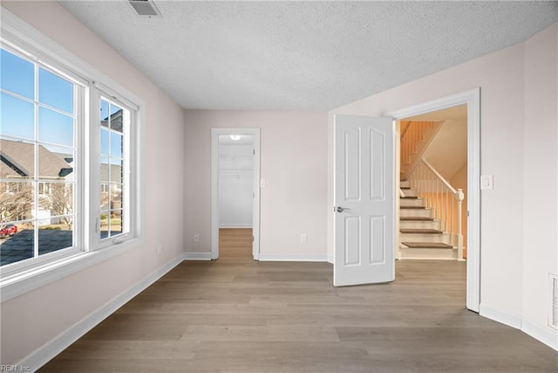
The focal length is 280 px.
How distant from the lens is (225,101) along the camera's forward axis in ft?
13.1

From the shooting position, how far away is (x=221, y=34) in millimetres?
2217

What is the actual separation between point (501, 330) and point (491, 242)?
2.38 ft

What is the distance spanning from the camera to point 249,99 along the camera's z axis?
3.84 m

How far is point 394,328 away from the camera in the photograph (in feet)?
7.43

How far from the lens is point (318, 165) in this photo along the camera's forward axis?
4426mm

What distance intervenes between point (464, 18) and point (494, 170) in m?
1.32

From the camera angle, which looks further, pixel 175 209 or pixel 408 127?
pixel 408 127

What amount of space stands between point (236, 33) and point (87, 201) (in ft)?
5.93

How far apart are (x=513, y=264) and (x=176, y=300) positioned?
312 cm

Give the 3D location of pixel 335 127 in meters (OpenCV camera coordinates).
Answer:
(0.67, -0.71, 3.28)

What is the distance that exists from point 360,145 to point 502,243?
167 centimetres

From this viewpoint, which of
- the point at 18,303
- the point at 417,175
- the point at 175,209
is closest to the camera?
the point at 18,303

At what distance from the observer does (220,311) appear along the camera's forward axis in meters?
2.53

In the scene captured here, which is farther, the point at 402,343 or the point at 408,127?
the point at 408,127

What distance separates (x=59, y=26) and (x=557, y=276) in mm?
4000

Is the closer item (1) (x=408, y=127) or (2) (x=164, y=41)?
(2) (x=164, y=41)

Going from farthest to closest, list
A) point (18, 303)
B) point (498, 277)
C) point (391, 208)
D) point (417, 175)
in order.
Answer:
point (417, 175)
point (391, 208)
point (498, 277)
point (18, 303)

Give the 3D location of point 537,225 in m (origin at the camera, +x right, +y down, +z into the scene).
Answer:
(2.06, 0.31, 2.19)

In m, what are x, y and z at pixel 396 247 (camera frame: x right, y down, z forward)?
(1.92, 1.00, 4.51)

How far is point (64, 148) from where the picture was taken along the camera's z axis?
2066 millimetres

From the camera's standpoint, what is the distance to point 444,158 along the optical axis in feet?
19.3

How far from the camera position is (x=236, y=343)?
6.61ft
